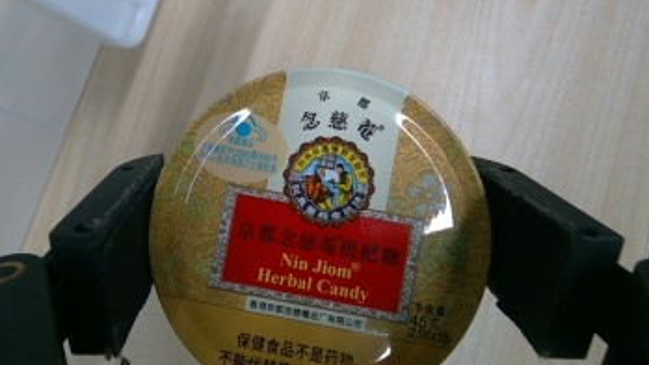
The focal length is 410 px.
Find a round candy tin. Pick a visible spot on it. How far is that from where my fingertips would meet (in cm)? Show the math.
Where the fingertips would meet: pixel (309, 181), depth ≈ 11.4 cm
Round candy tin: pixel (320, 248), depth ≈ 7.7 cm
Ahead = object depth - fingertip depth = 7.7 - 11.4 = -3.7 cm
Right of the fingertips ≈ -0.1 cm
Down from the fingertips ≈ 1.0 cm
Total distance = √(ahead² + right² + down²) = √((-3.7)² + (-0.1)² + 1.0²) = 3.8 cm
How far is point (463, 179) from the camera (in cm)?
7.8
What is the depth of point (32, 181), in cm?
16.1
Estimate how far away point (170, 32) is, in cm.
16.9
